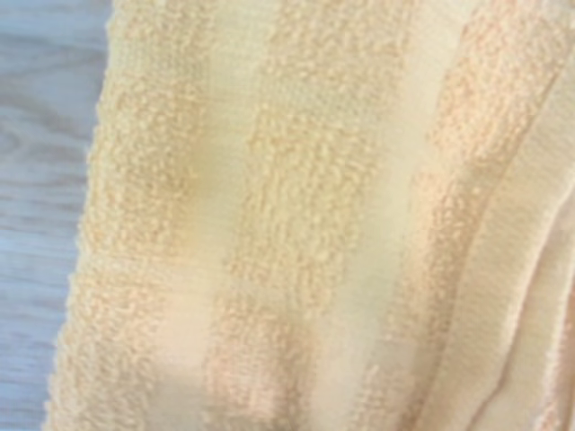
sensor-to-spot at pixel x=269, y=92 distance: 14.7 cm.
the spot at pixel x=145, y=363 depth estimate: 14.4 cm.
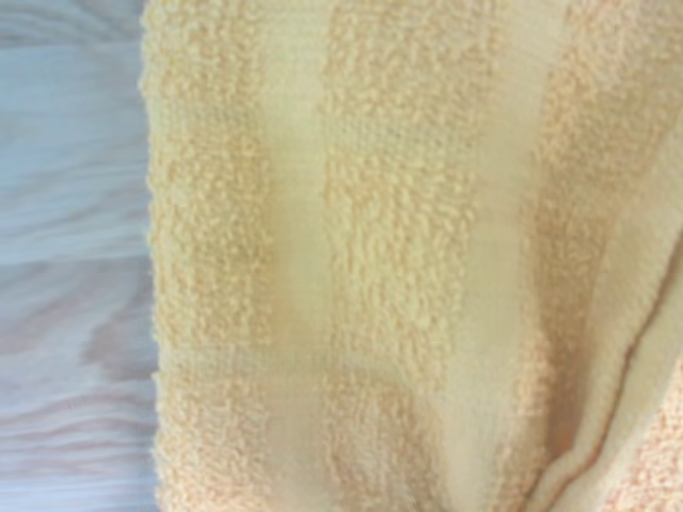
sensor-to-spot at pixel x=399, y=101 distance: 14.4 cm.
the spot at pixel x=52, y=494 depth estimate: 16.2 cm.
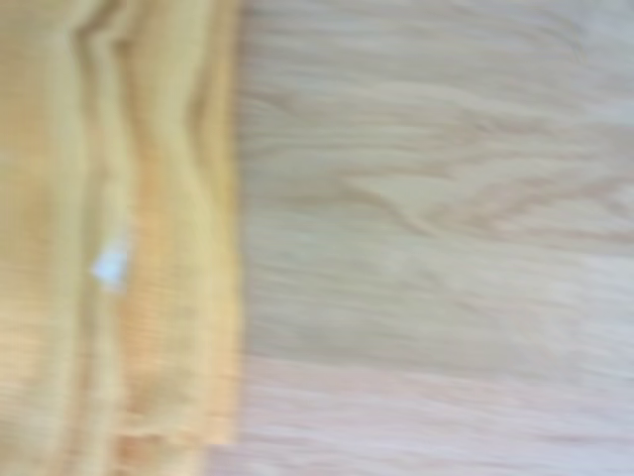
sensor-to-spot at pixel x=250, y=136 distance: 23.8 cm.
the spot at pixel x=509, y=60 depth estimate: 24.5 cm.
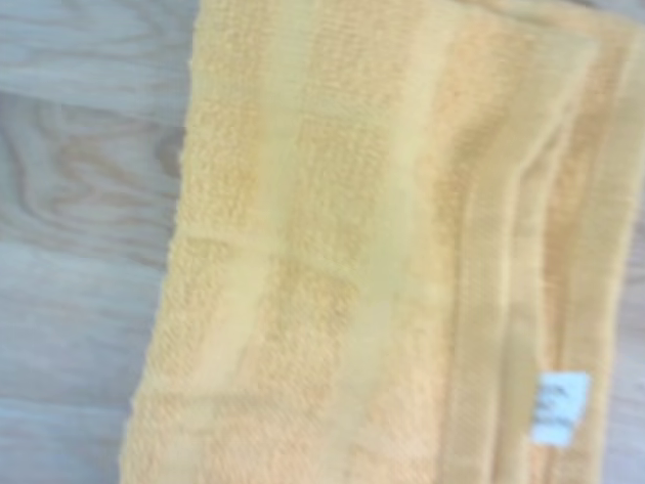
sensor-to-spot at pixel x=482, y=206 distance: 22.0 cm.
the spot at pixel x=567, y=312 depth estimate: 22.7 cm.
